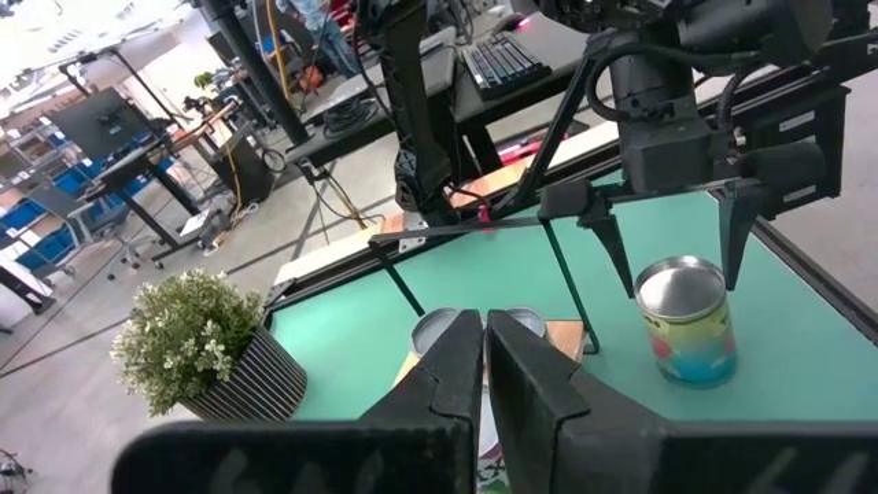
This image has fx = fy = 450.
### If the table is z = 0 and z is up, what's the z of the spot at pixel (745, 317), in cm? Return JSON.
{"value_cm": 0.0}

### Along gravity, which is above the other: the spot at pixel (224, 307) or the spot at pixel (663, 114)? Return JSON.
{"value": "spot at pixel (663, 114)"}

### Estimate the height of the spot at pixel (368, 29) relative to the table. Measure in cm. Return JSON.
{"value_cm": 33.6}

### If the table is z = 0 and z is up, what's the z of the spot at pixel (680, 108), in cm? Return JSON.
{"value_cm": 22.2}

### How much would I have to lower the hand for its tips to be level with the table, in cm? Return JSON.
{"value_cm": 32.2}

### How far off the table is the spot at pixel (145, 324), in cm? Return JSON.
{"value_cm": 21.8}

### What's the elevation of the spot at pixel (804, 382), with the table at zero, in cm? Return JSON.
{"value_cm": 0.0}

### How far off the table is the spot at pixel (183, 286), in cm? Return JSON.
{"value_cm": 21.6}

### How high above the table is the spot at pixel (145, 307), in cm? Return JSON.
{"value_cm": 22.7}

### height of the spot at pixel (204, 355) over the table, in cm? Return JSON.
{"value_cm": 16.5}

